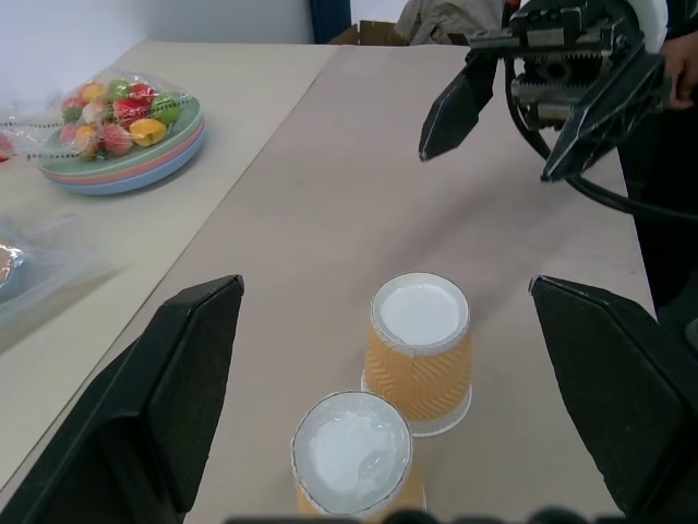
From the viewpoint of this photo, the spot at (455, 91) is 22.1 centimetres away.
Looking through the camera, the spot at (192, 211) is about 44.0 centimetres away.
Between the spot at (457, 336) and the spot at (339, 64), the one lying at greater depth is the spot at (339, 64).
